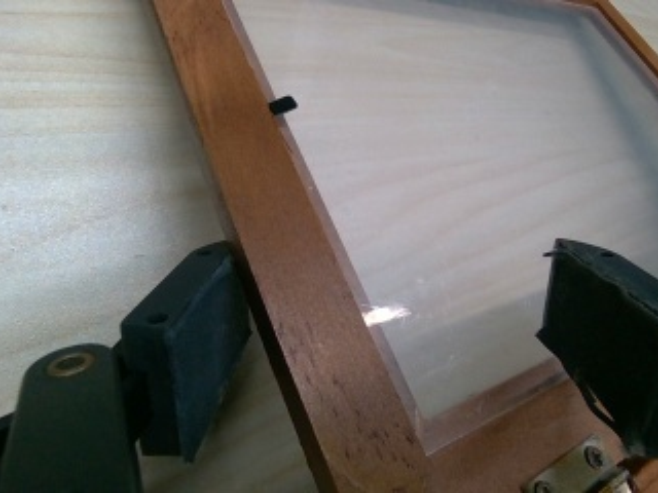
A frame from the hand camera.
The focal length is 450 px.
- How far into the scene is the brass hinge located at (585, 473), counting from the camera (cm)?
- 8 cm from the camera.
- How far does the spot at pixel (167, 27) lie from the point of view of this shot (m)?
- About 0.10 m from the camera.
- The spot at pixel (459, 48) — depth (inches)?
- Looks like 8 in.
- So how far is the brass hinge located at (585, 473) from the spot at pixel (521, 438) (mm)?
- roughly 15 mm
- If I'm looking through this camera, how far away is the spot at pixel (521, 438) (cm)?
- Maybe 8 cm.
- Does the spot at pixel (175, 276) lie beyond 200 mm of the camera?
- No.
